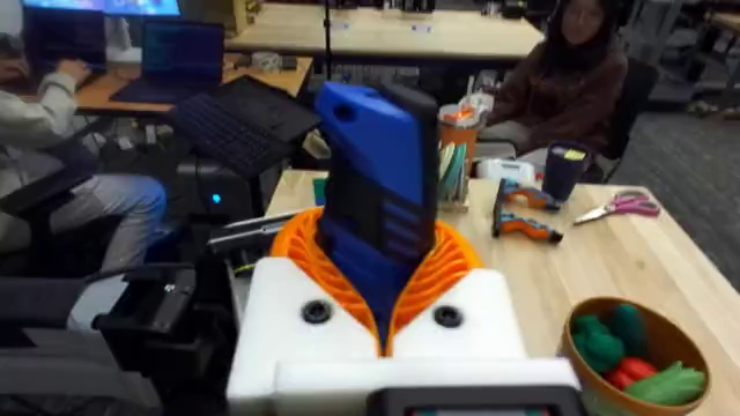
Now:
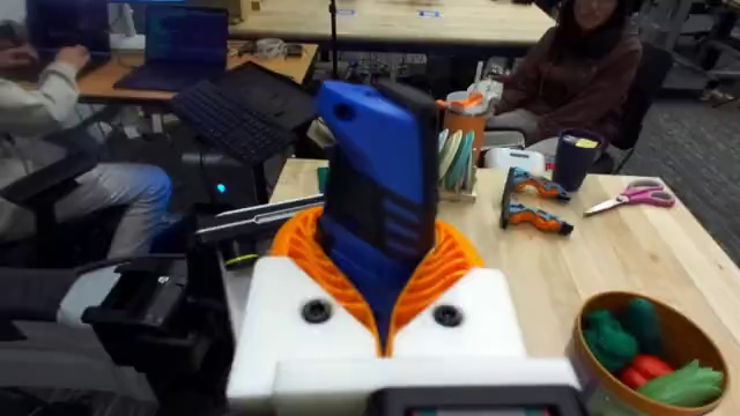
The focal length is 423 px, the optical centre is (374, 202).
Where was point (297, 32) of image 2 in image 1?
[292, 46]
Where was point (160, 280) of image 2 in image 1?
[166, 288]
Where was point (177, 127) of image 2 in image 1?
[171, 138]
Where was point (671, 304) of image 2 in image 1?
[656, 308]
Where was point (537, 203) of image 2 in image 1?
[527, 213]
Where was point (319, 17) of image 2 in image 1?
[314, 31]
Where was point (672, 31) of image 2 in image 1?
[657, 46]
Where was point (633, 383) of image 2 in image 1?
[620, 384]
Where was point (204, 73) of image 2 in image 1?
[200, 86]
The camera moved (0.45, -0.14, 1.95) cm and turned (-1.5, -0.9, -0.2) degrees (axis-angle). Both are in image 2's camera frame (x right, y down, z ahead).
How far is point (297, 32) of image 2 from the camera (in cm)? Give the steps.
Same point in image 1: (292, 46)
Lens distortion: small
Without the rotation = (292, 46) rotated by (1.5, 0.9, 0.2) degrees = (299, 33)
Shift in x = 299 - 297 = 2 px, too small to triangulate
Depth ≈ 225.5 cm
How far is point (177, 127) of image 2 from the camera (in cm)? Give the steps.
Same point in image 1: (171, 138)
Lens distortion: small
Without the rotation = (171, 138) rotated by (1.5, 0.9, 0.2) degrees = (179, 126)
Shift in x = 179 - 177 = 2 px, too small to triangulate
Depth ≈ 305.5 cm
